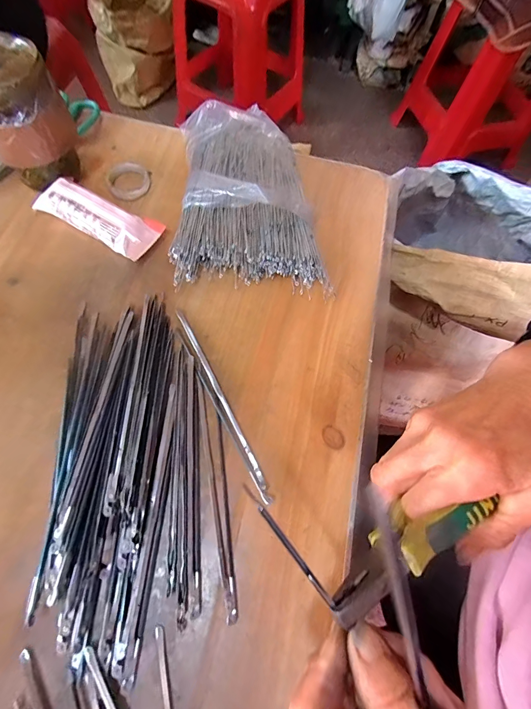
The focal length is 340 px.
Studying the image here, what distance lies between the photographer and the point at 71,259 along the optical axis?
34.4 cm

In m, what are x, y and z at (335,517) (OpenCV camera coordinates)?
(0.054, 0.126, 0.261)

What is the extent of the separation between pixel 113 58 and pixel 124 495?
181.1 cm

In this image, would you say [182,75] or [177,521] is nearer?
[177,521]

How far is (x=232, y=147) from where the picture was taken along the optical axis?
37.7 centimetres

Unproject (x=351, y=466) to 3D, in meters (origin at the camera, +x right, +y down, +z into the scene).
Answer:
(0.071, 0.092, 0.277)

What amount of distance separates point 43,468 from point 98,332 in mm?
119

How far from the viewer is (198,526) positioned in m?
0.252

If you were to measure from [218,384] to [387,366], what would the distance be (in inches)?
19.00

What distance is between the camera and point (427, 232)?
2.429ft

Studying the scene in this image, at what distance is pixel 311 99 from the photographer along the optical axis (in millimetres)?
1456

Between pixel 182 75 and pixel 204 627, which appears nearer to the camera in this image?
pixel 204 627

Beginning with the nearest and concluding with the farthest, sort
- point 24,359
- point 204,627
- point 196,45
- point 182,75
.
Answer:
1. point 204,627
2. point 24,359
3. point 182,75
4. point 196,45

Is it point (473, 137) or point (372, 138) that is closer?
point (473, 137)

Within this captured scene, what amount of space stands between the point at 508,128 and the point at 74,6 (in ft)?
6.443

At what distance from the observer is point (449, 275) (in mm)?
434

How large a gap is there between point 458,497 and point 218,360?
0.672 feet

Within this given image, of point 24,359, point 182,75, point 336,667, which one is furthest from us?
point 182,75

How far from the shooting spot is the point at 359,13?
53.56 inches

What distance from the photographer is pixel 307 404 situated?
0.296 meters

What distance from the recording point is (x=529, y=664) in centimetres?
22.9

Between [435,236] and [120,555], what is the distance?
0.810 meters

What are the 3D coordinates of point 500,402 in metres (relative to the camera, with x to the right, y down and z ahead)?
(0.143, 0.030, 0.205)
